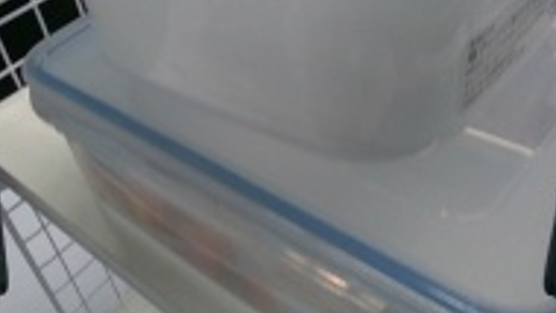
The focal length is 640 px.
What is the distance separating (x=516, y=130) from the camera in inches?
6.35

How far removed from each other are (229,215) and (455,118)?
0.200ft

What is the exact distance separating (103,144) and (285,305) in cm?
7.3

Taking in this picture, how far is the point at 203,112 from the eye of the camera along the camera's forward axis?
180mm

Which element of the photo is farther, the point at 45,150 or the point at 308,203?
the point at 45,150

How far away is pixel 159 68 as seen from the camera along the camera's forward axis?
7.25 inches

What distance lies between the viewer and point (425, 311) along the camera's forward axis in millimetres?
130

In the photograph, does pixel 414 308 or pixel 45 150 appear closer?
pixel 414 308

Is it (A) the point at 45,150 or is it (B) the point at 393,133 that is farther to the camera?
(A) the point at 45,150

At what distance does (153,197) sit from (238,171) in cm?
5.1

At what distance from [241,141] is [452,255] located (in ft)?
0.201

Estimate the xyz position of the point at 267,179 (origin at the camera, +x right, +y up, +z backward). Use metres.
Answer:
(-0.003, -0.006, -0.156)

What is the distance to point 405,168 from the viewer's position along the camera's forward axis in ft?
0.510

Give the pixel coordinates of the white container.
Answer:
(361, 71)

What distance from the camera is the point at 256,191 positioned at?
0.155 metres

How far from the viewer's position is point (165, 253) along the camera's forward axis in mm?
227

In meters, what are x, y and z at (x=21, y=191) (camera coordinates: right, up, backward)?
(-0.115, -0.016, -0.276)

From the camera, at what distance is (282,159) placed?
16.1cm
